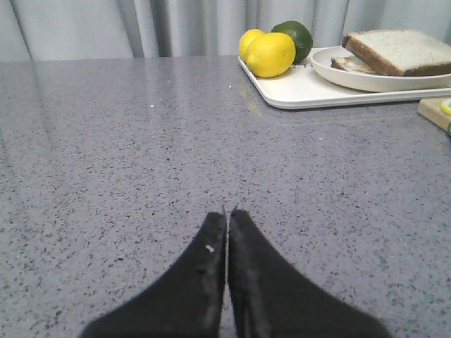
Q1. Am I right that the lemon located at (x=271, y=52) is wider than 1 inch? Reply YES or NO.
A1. YES.

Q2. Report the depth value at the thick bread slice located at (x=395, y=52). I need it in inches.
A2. 17.4

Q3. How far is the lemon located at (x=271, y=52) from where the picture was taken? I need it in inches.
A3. 19.2

